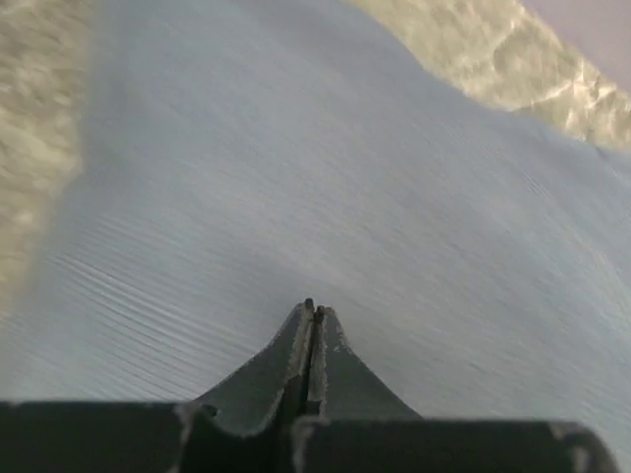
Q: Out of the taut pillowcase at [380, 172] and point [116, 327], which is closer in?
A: Point [116, 327].
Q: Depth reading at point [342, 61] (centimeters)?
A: 38.1 centimeters.
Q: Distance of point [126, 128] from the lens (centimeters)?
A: 34.4 centimeters.
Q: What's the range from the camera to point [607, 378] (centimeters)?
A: 40.2 centimeters.
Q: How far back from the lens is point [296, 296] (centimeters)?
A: 35.1 centimeters.
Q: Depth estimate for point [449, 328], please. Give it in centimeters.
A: 37.5 centimeters.
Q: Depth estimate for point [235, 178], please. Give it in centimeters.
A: 35.6 centimeters.
